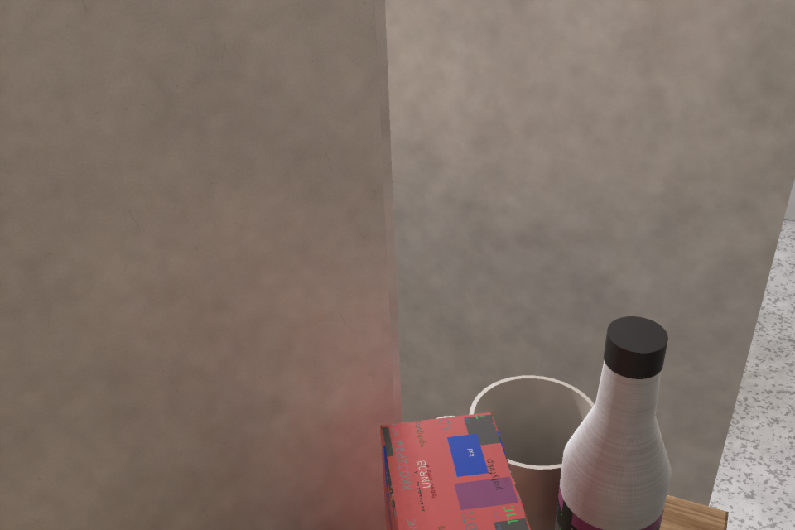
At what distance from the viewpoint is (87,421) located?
0.374m

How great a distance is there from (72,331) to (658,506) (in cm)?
32.0

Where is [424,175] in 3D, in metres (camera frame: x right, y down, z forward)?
(0.030, -0.099, 0.912)

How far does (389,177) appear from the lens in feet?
1.335

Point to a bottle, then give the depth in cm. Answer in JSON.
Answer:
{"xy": [619, 439], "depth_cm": 43.6}

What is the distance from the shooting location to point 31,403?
0.355m

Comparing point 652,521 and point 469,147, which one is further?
point 469,147

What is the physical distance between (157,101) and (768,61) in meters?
0.579

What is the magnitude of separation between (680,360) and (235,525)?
0.604 meters

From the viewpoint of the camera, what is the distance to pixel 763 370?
1.898 m

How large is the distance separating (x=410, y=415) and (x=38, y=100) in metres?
0.882

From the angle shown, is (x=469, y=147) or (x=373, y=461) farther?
(x=469, y=147)

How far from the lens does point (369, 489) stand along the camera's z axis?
0.507 meters

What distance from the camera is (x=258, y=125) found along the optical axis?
35.1 cm

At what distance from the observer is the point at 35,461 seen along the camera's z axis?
1.212 feet

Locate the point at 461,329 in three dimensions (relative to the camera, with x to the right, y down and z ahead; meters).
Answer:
(0.079, 0.079, 1.009)

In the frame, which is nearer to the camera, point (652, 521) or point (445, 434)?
point (445, 434)

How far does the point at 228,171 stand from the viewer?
354mm
